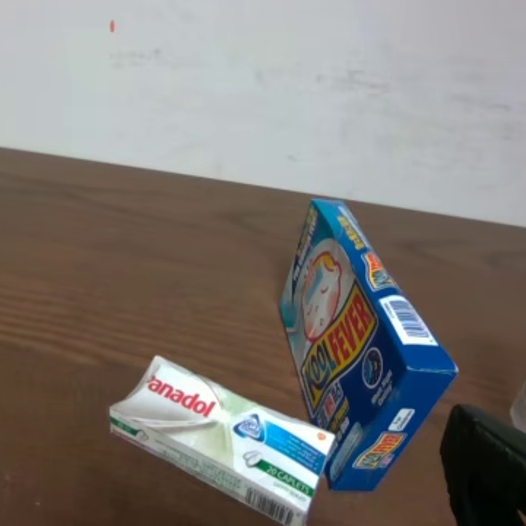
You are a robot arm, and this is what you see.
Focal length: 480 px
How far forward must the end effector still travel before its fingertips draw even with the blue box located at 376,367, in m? 0.119 meters
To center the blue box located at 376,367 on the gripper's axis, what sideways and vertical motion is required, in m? 0.085 meters right, 0.078 meters down
